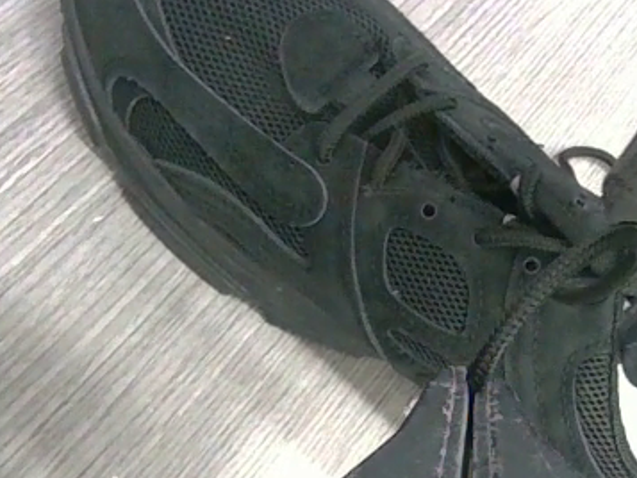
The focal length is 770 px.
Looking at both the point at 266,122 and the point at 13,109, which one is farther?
the point at 13,109

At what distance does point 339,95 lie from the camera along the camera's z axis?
20.9 cm

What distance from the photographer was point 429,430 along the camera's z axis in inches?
4.20

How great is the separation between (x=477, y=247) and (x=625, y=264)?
38mm

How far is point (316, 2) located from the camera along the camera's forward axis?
8.38 inches

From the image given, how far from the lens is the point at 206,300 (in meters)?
0.26

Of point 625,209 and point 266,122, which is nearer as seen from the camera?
point 625,209

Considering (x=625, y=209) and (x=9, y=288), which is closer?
(x=625, y=209)

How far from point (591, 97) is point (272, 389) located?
18.5cm

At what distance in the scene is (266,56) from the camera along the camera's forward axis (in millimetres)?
208

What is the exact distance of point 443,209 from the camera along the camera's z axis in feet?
0.65

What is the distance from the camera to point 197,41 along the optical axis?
0.687ft

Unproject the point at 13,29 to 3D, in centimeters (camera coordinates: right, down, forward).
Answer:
(-8.9, -6.2, 25.9)

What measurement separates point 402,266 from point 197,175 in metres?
0.06

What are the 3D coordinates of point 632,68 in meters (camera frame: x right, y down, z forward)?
(0.141, -0.078, 0.334)

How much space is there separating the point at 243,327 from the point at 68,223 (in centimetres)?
6.0

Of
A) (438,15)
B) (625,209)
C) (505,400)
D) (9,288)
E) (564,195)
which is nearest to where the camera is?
(505,400)

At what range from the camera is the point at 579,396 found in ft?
0.61

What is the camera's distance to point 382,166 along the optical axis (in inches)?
7.88

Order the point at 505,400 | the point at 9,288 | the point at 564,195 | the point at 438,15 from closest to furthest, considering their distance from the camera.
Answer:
1. the point at 505,400
2. the point at 564,195
3. the point at 9,288
4. the point at 438,15

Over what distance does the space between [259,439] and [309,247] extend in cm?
7.8

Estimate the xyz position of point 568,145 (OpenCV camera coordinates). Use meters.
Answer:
(0.105, -0.040, 0.314)

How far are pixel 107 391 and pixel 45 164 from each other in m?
0.07
